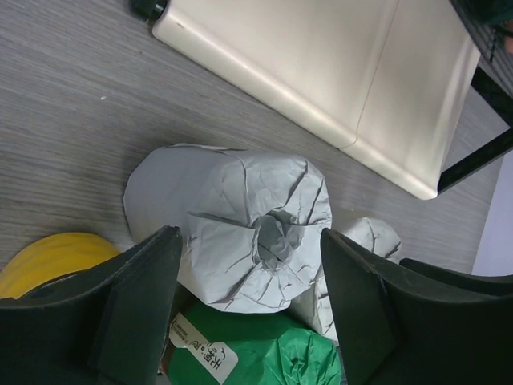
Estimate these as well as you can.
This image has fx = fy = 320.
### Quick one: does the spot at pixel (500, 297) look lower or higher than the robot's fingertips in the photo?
Lower

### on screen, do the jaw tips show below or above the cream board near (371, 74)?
Below

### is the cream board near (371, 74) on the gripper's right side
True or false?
True

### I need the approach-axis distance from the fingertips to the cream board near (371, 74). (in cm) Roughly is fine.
24

